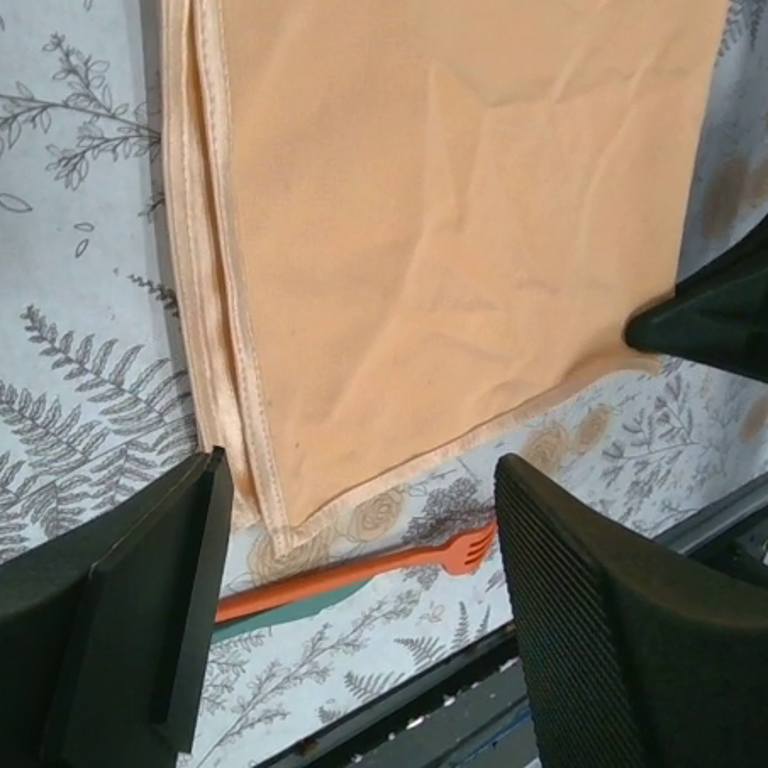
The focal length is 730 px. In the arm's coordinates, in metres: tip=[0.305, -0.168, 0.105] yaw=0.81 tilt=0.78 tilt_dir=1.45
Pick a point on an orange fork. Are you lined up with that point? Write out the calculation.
Orange fork: at (461, 551)
Going straight down, the gripper lands at: (166, 327)
Gap right in the image: about 0.124 m
Gap up in the image: about -0.139 m
Image right, in the arm's axes = (cos(yaw), sin(yaw)) = (cos(0.81), sin(0.81)) = (0.689, 0.724)
Image up, in the arm's axes = (-sin(yaw), cos(yaw)) = (-0.724, 0.689)
Move = gap right * image right + gap up * image up = 0.124 * (0.689, 0.724) + (-0.139) * (-0.724, 0.689) = (0.186, -0.006) m
Goal = tip + move = (0.305, -0.168) + (0.186, -0.006) = (0.491, -0.174) m
Length of the move = sqrt(0.186^2 + (-0.006)^2) = 0.186 m
Lined up (within 0.02 m)? 0.186 >= 0.02, so no
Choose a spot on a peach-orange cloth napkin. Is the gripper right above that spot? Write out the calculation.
Peach-orange cloth napkin: at (436, 105)
Going straight down, the gripper lands at: (166, 327)
Gap right in the image: about 0.101 m
Gap up in the image: about 0.056 m
Image right, in the arm's axes = (cos(yaw), sin(yaw)) = (cos(0.81), sin(0.81)) = (0.689, 0.724)
Image up, in the arm's axes = (-sin(yaw), cos(yaw)) = (-0.724, 0.689)
Move = gap right * image right + gap up * image up = 0.101 * (0.689, 0.724) + 0.056 * (-0.724, 0.689) = (0.029, 0.112) m
Goal = tip + move = (0.305, -0.168) + (0.029, 0.112) = (0.334, -0.056) m
Length of the move = sqrt(0.029^2 + 0.112^2) = 0.116 m
Lined up (within 0.02 m)? 0.116 >= 0.02, so no
